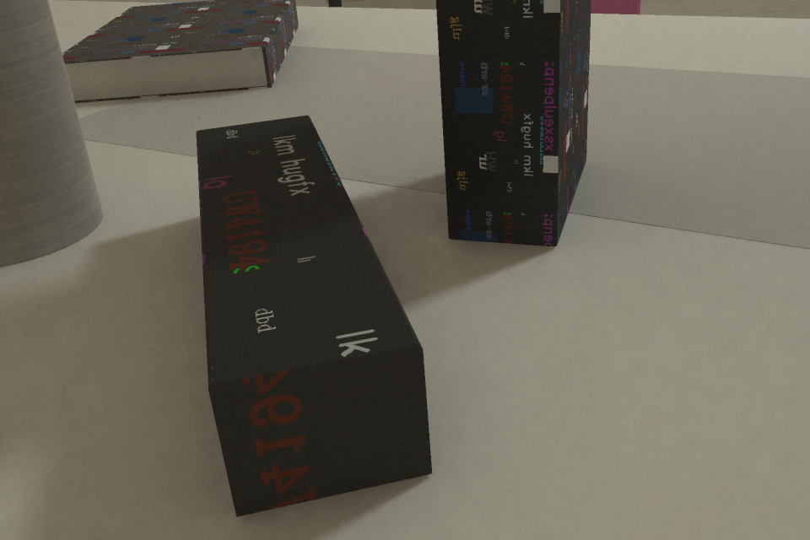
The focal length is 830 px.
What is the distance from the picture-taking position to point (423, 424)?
0.188m

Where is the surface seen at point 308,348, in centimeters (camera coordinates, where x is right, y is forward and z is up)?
(-2.1, 18.1, -1.7)

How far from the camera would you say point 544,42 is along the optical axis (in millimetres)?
264

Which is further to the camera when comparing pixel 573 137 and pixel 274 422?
pixel 573 137

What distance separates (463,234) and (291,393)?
14.2 cm

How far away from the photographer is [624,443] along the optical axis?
201mm

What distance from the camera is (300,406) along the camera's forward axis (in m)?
0.178

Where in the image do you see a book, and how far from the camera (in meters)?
[183,50], 0.518 meters

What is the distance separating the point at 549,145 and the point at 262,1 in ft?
1.484

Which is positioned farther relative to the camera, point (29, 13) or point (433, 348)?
point (29, 13)

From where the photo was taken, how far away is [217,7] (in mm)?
655

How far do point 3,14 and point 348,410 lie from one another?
20.4 centimetres

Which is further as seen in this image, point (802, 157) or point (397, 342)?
point (802, 157)

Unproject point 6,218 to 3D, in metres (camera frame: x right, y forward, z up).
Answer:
(-0.148, 0.309, 0.019)

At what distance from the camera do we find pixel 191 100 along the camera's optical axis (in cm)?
50.9

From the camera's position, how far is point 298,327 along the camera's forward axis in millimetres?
189

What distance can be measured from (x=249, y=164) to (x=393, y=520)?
0.151 m

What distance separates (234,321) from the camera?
0.635 ft
